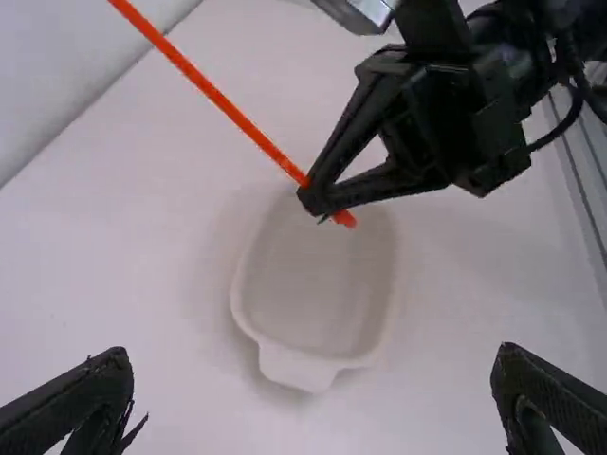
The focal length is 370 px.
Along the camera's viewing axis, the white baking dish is 359 millimetres out.
